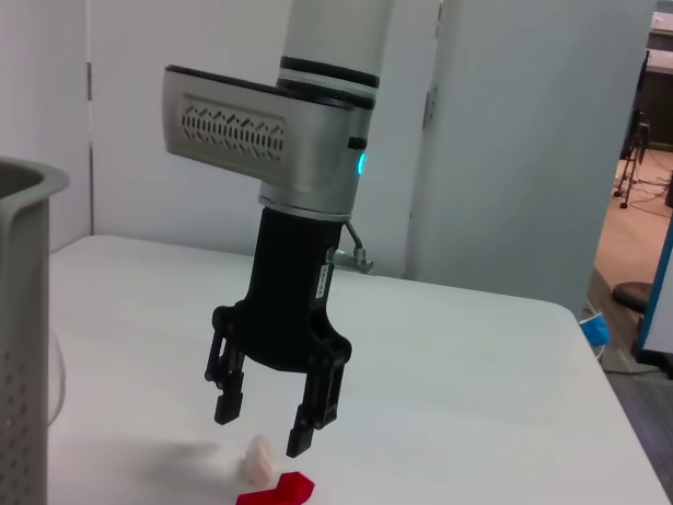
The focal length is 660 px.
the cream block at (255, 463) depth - 0.42 m
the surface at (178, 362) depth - 0.55 m
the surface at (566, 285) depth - 0.85 m
